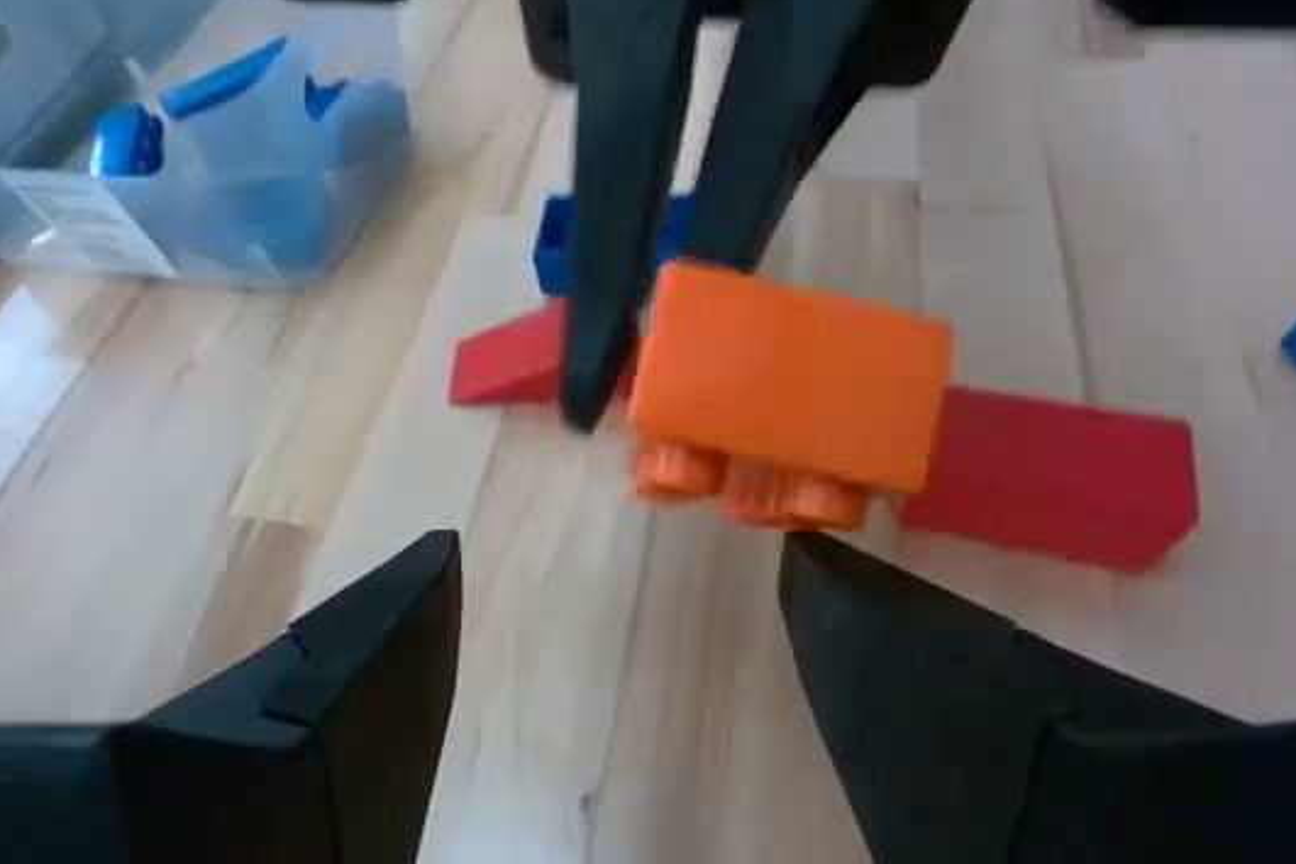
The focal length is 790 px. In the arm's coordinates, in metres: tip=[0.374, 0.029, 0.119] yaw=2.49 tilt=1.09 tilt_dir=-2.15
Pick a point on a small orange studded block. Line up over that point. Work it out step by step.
Small orange studded block: at (792, 377)
Spot straight below the gripper: (658, 808)
Offset right in the picture ≈ 0.022 m
Offset up in the picture ≈ 0.001 m
Picture right, in the arm's axes = (cos(yaw), sin(yaw)) = (cos(2.49), sin(2.49)) = (-0.795, 0.606)
Picture up, in the arm's axes = (-sin(yaw), cos(yaw)) = (-0.606, -0.795)
Move = offset right × picture right + offset up × picture up = 0.022 × (-0.795, 0.606) + 0.001 × (-0.606, -0.795) = (-0.018, 0.013) m
Target = tip + move = (0.374, 0.029) + (-0.018, 0.013) = (0.356, 0.042) m
Distance to move = √((-0.018)² + 0.013²) = 0.022 m
Lined up already (within 0.02 m)? 0.022 ≥ 0.02, so no
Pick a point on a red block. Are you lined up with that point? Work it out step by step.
Red block: at (1062, 477)
Spot straight below the gripper: (658, 808)
Offset right in the picture ≈ 0.105 m
Offset up in the picture ≈ 0.059 m
Picture right, in the arm's axes = (cos(yaw), sin(yaw)) = (cos(2.49), sin(2.49)) = (-0.795, 0.606)
Picture up, in the arm's axes = (-sin(yaw), cos(yaw)) = (-0.606, -0.795)
Move = offset right × picture right + offset up × picture up = 0.105 × (-0.795, 0.606) + 0.059 × (-0.606, -0.795) = (-0.119, 0.017) m
Target = tip + move = (0.374, 0.029) + (-0.119, 0.017) = (0.255, 0.046) m
Distance to move = √((-0.119)² + 0.017²) = 0.120 m
Lined up (within 0.02 m)? 0.120 ≥ 0.02, so no
